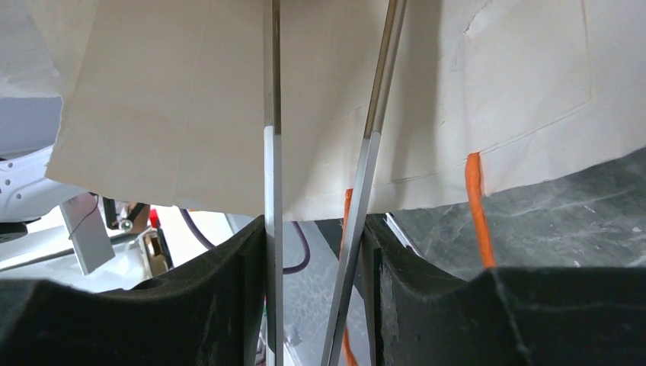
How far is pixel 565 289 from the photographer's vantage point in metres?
0.03

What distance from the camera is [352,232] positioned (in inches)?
4.83

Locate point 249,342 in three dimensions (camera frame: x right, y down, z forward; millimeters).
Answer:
(-25, 50, 103)

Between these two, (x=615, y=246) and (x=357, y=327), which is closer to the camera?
(x=615, y=246)

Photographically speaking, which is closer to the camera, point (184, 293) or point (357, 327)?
point (184, 293)

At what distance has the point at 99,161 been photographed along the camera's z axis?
153 millimetres

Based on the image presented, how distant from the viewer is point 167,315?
5.2cm

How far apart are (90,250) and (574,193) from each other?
1.02 metres

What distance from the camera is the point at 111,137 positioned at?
0.15m

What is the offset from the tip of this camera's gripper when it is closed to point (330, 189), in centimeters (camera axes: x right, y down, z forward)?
(0.7, -1.4, 3.1)

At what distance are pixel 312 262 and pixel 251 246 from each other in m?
0.35

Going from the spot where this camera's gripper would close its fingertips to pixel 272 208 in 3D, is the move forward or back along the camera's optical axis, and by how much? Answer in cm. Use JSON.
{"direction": "back", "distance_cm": 2.6}

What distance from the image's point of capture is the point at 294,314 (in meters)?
0.59

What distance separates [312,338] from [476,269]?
1.295 feet

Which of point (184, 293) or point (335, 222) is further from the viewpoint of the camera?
point (335, 222)

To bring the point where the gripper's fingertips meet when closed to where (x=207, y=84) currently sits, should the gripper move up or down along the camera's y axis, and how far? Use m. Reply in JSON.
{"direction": "up", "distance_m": 0.070}

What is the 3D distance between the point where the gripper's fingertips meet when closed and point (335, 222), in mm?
210

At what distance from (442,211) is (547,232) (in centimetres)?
6.8

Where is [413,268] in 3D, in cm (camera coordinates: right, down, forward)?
(2.2, 2.2, 8.5)

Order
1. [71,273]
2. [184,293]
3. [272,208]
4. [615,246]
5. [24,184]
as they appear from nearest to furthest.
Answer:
[184,293] < [272,208] < [615,246] < [24,184] < [71,273]

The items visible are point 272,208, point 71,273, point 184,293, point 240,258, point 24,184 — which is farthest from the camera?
point 71,273

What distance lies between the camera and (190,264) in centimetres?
9.2

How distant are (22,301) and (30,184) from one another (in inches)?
16.31

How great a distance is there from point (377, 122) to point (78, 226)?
0.96 meters

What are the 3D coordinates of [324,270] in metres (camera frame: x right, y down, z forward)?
(-0.005, 0.112, 0.417)

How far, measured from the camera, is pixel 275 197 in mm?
123

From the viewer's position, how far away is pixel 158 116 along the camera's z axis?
0.540 ft
